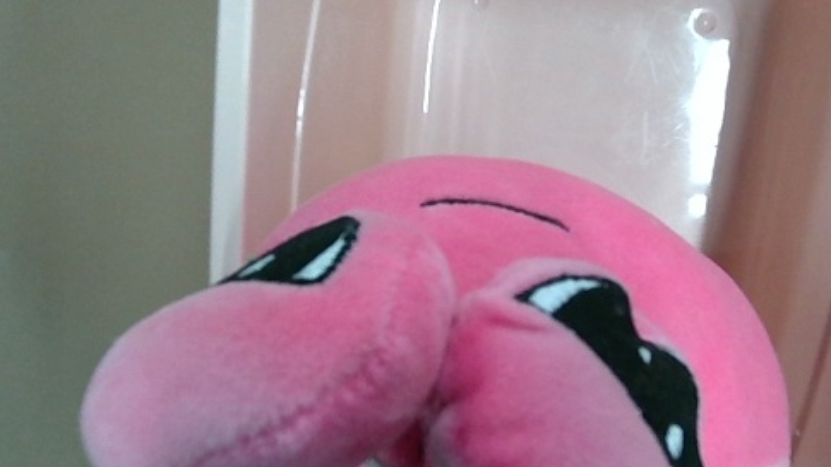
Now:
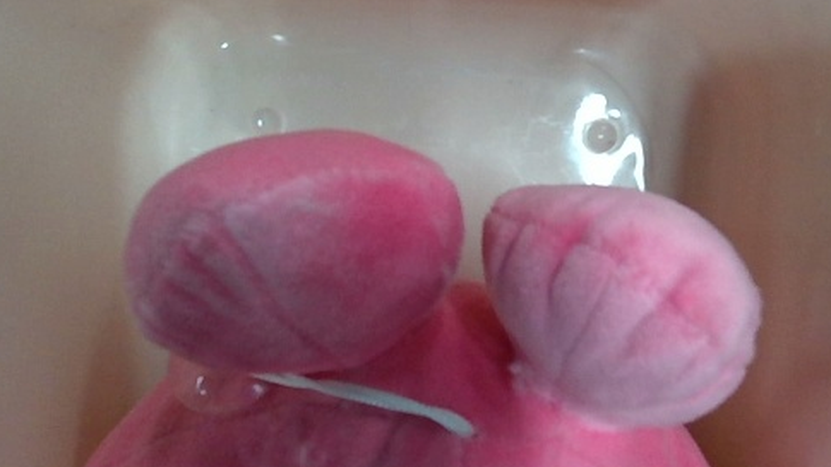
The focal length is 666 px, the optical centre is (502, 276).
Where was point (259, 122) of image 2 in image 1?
[475, 1]
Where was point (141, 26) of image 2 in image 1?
out of view
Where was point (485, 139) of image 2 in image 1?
[625, 18]
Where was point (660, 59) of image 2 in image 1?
out of view
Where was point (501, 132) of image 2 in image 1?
[636, 14]
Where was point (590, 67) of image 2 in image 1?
out of view
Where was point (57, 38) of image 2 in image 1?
out of view
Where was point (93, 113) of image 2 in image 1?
out of view
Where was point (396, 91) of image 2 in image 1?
out of view
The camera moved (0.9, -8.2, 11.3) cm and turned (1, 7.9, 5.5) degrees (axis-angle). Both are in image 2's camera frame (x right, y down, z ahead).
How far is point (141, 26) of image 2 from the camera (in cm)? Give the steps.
Same point in image 1: out of view, so can't triangulate
Depth ≈ 20.9 cm
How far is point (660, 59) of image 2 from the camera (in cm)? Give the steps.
Same point in image 1: out of view, so can't triangulate
Depth ≈ 22.7 cm
